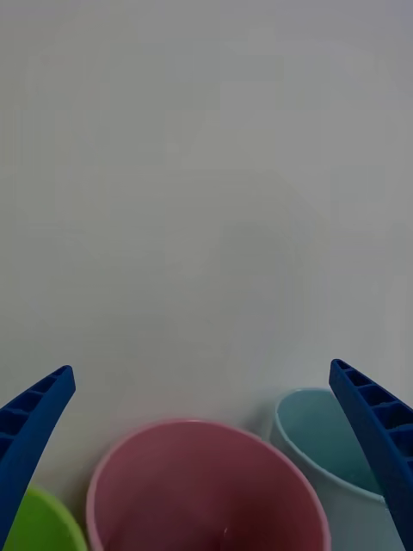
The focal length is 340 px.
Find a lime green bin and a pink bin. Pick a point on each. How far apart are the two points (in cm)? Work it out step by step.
Lime green bin: at (39, 519), depth ≈ 21.0 cm
Pink bin: at (171, 485), depth ≈ 30.8 cm
Gap across the image ≈ 8.3 cm
Depth gap = 30.8 - 21.0 = 9.8 cm
Straight-line distance = sqrt(gap across the image^2 + depth gap^2) = sqrt(8.3^2 + 9.8^2) = 12.8 cm
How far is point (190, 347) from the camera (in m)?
0.309
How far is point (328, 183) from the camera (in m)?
0.359
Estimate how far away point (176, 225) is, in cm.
26.8
